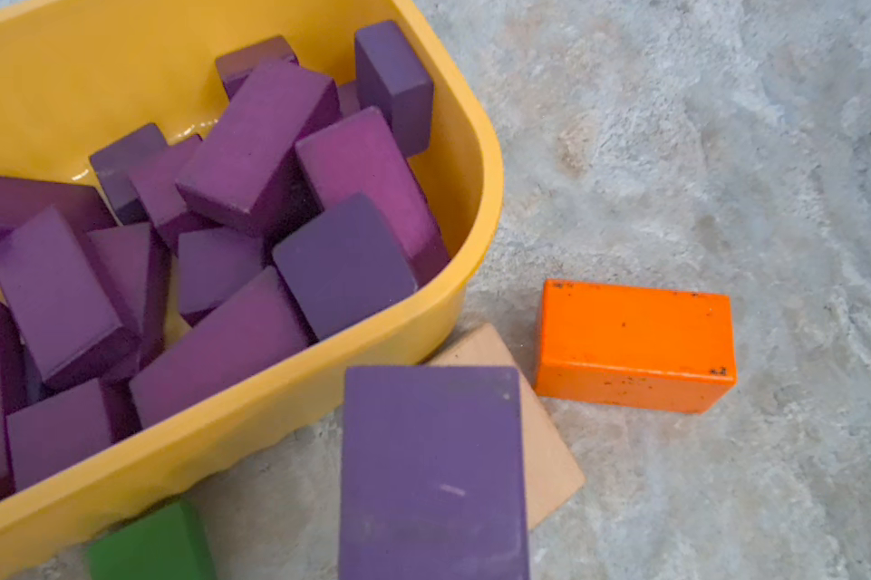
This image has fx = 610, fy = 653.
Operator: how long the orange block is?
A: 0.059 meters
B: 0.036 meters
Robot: A
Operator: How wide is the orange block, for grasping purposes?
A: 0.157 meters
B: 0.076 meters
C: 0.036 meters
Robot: C
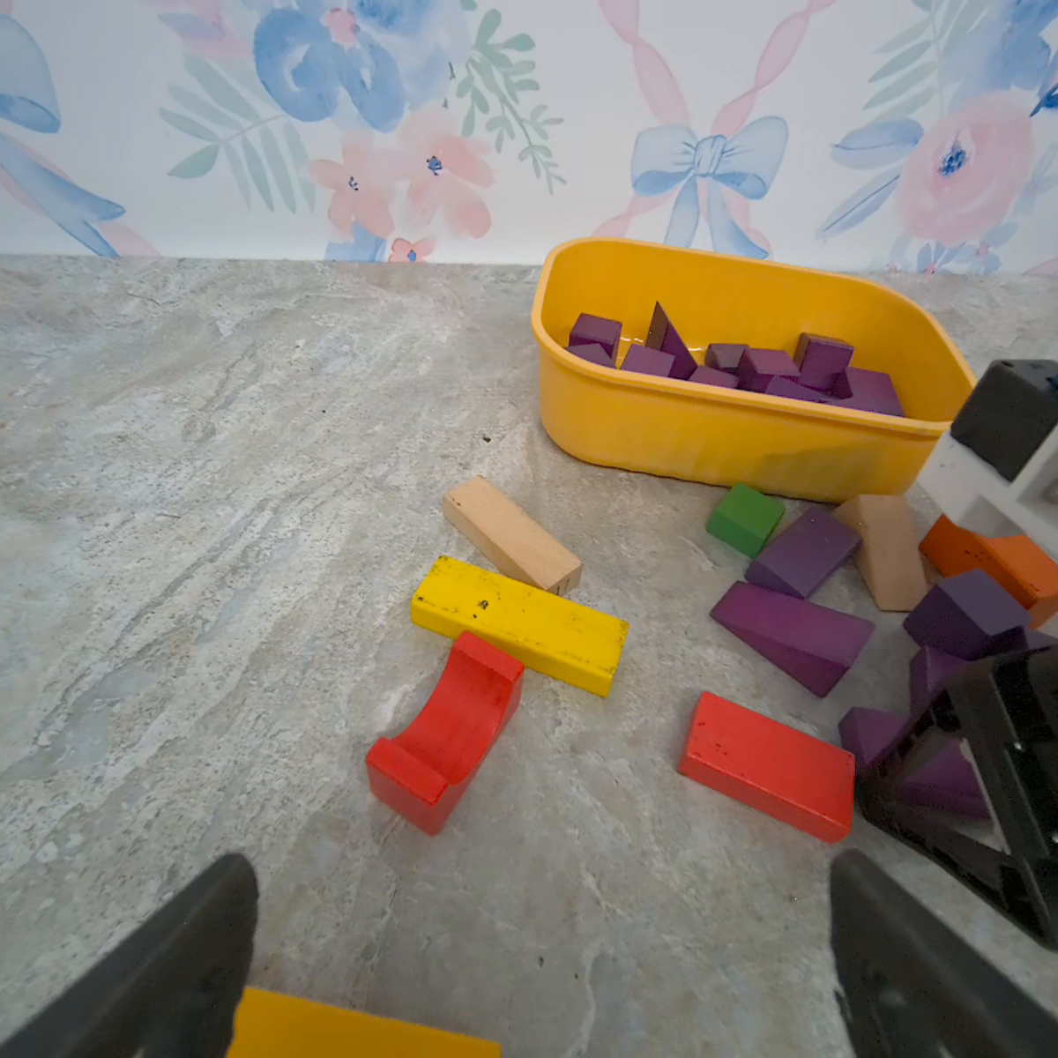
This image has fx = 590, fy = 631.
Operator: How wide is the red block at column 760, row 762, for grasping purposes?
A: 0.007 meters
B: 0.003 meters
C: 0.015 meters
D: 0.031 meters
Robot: D
